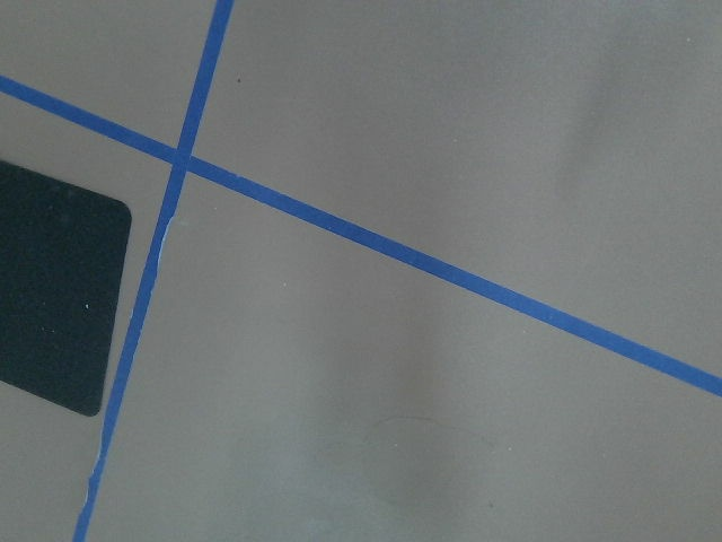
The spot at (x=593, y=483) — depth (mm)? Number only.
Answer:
323
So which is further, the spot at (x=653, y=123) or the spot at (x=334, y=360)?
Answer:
spot at (x=334, y=360)
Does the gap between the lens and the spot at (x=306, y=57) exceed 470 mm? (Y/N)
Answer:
N
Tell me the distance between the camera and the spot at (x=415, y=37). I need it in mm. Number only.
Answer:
281
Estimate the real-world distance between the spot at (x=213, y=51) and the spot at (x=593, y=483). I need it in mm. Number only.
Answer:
349
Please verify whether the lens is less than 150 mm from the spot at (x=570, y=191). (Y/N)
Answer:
N
